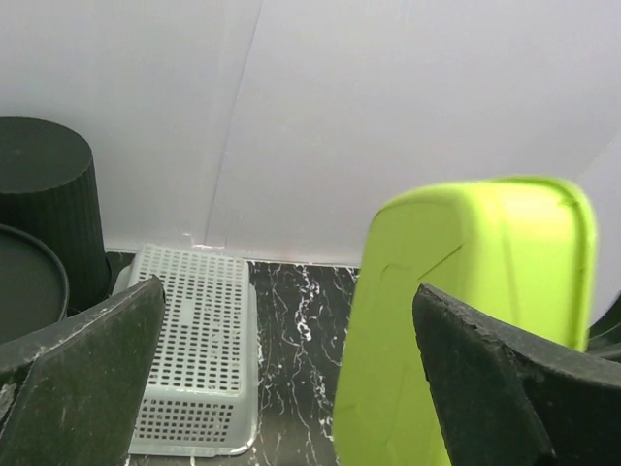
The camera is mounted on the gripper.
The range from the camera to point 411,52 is 0.723 m.
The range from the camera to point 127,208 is 0.791 m.
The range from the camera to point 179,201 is 0.809 m.
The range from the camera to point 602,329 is 0.314 m.
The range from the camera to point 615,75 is 0.831 m.
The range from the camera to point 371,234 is 0.439 m.
